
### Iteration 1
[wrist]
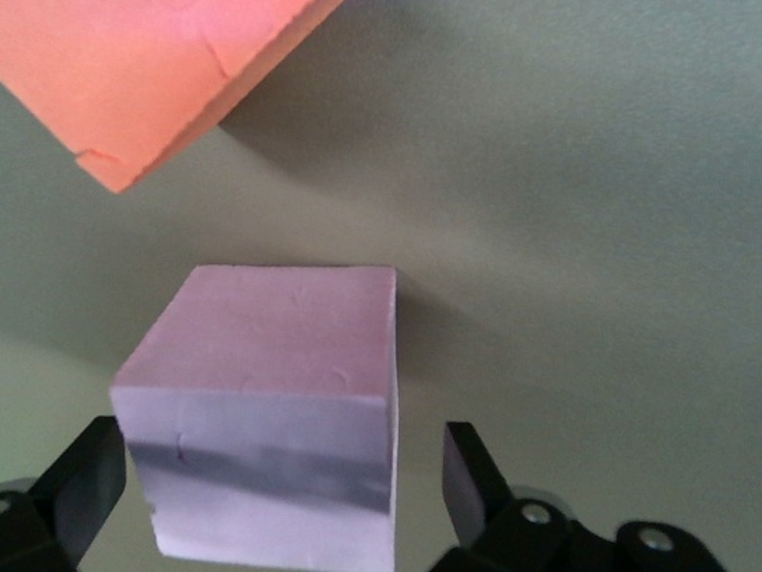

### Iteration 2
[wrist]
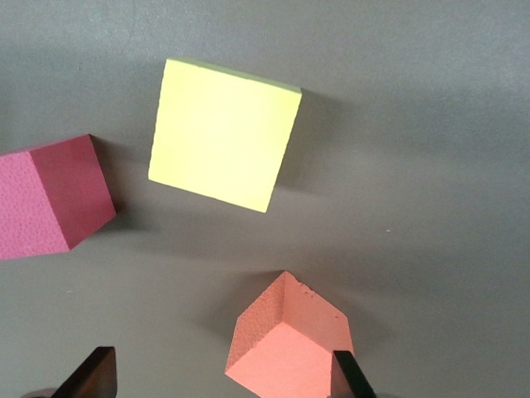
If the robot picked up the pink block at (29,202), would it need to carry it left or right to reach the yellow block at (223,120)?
right
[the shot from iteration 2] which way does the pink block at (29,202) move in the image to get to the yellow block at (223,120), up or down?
up
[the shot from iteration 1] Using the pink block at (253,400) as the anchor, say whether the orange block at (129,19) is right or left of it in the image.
left
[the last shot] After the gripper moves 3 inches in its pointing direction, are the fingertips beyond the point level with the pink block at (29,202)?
Yes.
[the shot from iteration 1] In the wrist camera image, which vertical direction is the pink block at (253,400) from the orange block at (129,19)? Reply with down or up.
down
